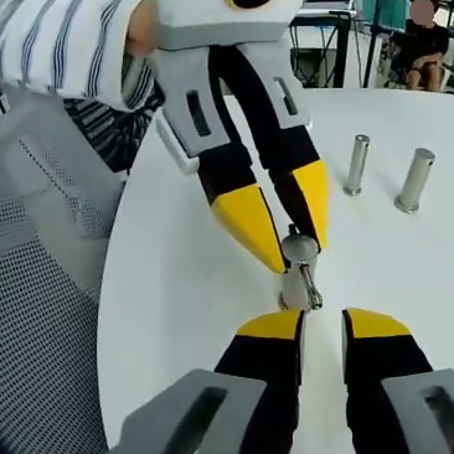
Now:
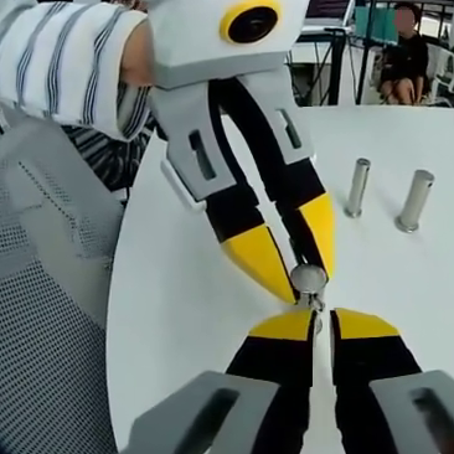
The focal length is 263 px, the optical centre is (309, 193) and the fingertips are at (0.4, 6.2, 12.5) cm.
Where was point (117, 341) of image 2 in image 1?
[110, 318]
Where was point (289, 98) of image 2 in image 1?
[288, 69]
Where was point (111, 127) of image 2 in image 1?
[115, 98]
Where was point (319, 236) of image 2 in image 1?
[315, 204]
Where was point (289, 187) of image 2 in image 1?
[283, 151]
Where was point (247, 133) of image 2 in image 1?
[244, 101]
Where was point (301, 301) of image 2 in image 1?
[291, 270]
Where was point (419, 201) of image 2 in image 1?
[420, 181]
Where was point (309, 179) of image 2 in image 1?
[304, 144]
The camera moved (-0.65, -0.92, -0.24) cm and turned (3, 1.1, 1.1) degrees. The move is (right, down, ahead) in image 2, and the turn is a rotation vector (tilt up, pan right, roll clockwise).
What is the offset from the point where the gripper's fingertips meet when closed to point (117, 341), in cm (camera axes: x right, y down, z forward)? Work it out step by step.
Same point in image 1: (110, 318)
Lens distortion: large, but it mostly cancels out here
With the camera's turn undone = (110, 318) rotated by (-3, -1.1, -1.1) degrees = (99, 341)
Parallax in x = 99 - 117 = -18 px
Pixels from centre = 99 - 309 = -210 px
Depth = (focal length * move right - pixels from centre * move ahead) / parallax = (263 * (-0.65) - (-210) * (-0.24)) / (-18) = (-170.95 - 50.4) / (-18) = -221.35 / (-18) = 12.3 cm
Right of the camera: about -13.4 cm
Down from the camera: about 10.3 cm
From the fingertips = (right, down, depth) - fingertips = (-13.4, 10.3, 12.3) - (0.4, 6.2, 12.5) = (-13.8, 4.1, -0.2) cm
Between the fingers? no
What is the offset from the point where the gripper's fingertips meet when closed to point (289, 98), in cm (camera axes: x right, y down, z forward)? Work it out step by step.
Same point in image 1: (288, 69)
Lens distortion: too large to triangulate
Depth: about 14.7 cm
Right of the camera: about -1.2 cm
Down from the camera: about -5.6 cm
From the fingertips = (right, down, depth) - fingertips = (-1.2, -5.6, 14.7) - (0.4, 6.2, 12.5) = (-1.6, -11.8, 2.2) cm
Between the fingers? no
